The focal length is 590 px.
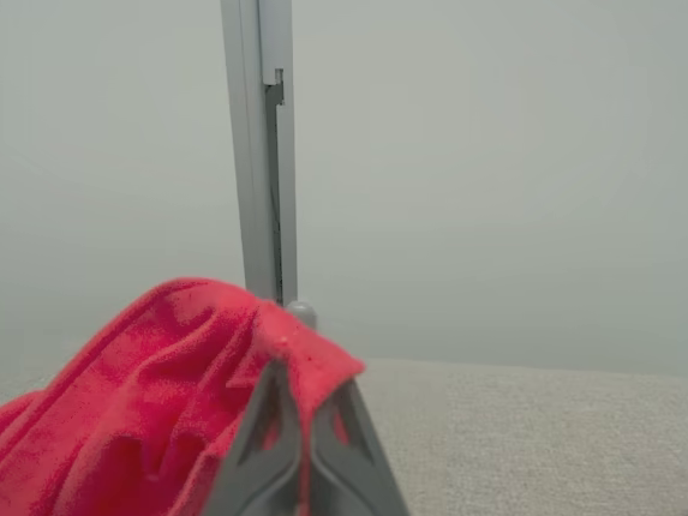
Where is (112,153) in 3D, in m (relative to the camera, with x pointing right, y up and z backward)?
(-0.264, 0.119, -0.665)

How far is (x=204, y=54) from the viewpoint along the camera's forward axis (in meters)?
0.62

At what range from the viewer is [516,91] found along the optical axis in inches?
23.57

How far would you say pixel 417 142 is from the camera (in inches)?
24.75

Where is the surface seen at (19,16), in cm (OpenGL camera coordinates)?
(-33.9, 25.3, -61.3)

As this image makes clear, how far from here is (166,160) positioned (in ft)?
2.18

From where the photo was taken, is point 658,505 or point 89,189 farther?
point 89,189

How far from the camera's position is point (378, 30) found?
58.9 cm

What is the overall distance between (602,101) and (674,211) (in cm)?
13.9

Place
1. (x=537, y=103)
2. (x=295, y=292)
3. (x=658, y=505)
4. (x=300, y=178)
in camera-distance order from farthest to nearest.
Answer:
(x=295, y=292) → (x=300, y=178) → (x=537, y=103) → (x=658, y=505)

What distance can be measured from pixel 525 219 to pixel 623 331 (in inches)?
7.16

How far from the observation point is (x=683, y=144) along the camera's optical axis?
23.76 inches

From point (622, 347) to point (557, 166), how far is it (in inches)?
9.18

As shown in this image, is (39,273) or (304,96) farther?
(39,273)

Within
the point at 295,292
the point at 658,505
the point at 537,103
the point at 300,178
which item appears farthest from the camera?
the point at 295,292

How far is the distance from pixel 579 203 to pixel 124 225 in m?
0.51

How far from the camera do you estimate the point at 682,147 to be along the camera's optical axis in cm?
60.5

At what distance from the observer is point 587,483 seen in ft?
0.94

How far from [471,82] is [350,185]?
0.16 metres

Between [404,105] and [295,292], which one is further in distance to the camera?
[295,292]

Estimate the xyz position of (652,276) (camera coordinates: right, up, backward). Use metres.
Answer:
(0.327, -0.021, -0.661)

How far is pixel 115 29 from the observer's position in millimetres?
611

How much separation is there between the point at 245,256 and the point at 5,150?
0.31m
